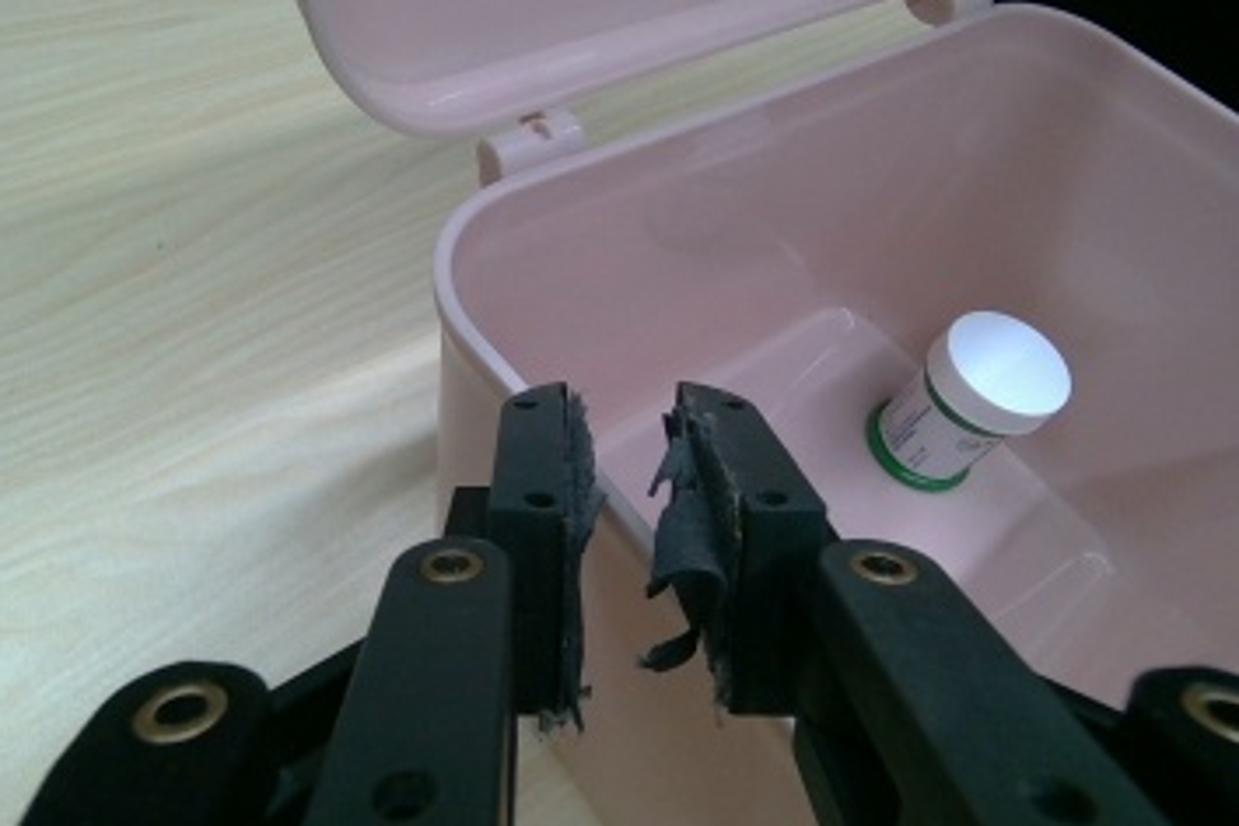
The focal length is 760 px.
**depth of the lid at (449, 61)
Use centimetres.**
14 cm

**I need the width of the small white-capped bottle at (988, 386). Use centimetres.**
3 cm

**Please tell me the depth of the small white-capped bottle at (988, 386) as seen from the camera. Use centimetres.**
23 cm

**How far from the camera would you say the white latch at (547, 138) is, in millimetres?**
134 mm

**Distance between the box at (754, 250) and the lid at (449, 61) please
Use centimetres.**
12 cm

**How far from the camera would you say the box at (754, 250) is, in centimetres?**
23 cm

